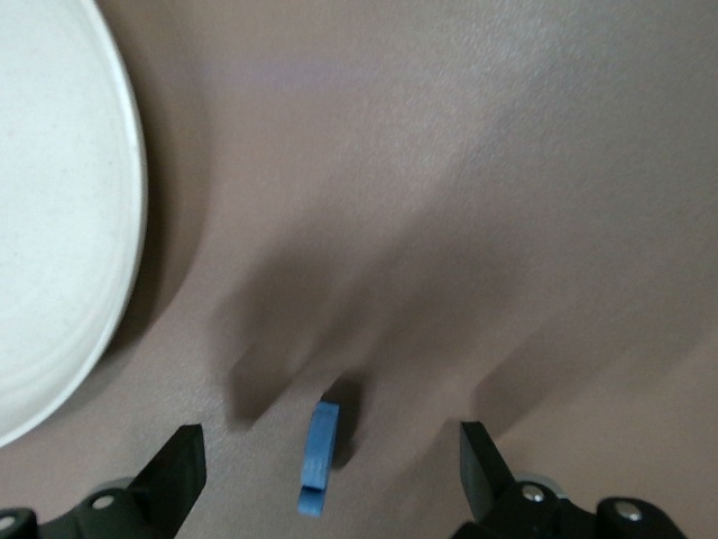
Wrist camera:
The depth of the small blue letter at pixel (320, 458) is 14 cm.
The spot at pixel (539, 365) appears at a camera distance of 15 cm.
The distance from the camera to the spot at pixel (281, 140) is 14 cm.
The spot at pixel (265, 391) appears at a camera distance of 16 cm.
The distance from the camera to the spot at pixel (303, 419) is 16 cm.
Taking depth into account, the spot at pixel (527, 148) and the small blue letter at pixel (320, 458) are 12 cm apart.
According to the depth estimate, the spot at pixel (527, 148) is 14 cm from the camera.
